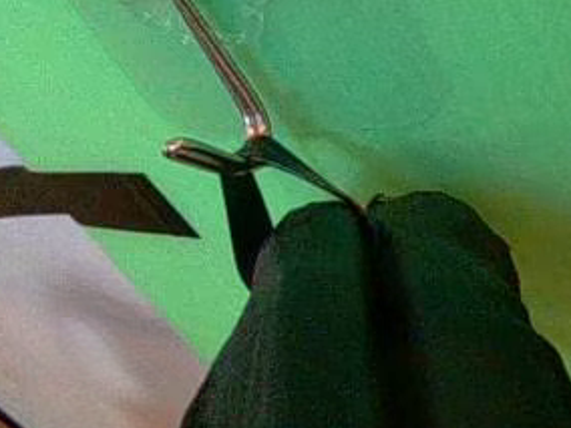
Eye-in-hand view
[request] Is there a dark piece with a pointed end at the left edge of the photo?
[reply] Yes, a dark piece with a pointed end comes in from the left edge.
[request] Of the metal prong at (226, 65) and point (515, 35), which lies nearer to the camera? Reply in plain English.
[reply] Between the metal prong at (226, 65) and point (515, 35), the one more in the foreground is point (515, 35).
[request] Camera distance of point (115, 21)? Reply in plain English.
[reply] In camera coordinates, point (115, 21) has a depth of 10.8 centimetres.
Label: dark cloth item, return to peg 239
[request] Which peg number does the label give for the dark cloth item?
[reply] Peg 239
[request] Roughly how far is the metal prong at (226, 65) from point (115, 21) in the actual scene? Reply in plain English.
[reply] The distance of the metal prong at (226, 65) from point (115, 21) is about 2.0 centimetres.
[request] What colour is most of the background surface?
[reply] Most of the background surface is green.
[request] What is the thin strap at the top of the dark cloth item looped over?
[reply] The strap is looped over a shiny metal hook.
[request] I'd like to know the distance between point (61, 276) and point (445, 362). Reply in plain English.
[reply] The straight-line distance between point (61, 276) and point (445, 362) is 18.0 centimetres.
